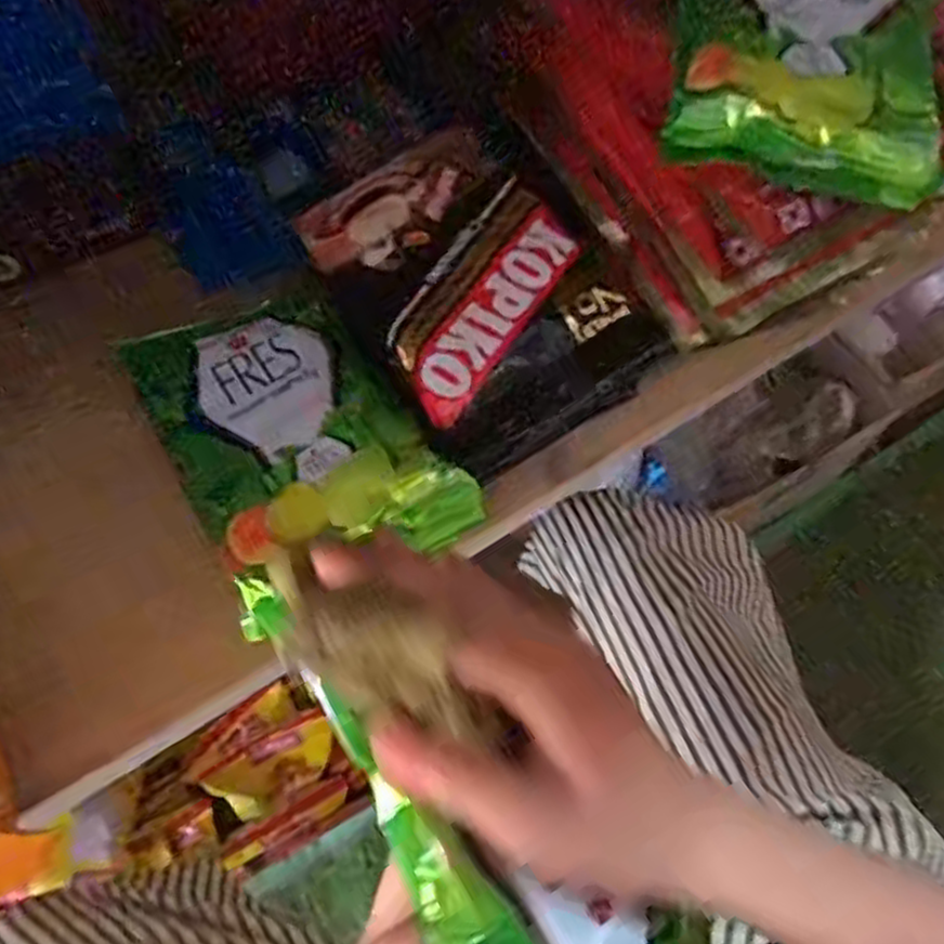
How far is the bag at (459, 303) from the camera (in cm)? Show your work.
Edges: (386, 161), (581, 424)
Real size ≈ 18.8 cm
Size in pixels = √((581 - 386)² + (424 - 161)²) = 327 px
Focal length ≈ 820 px
Depth = focal length · real size / size in pixels = 820 · 18.8 / 327 = 47.1 cm
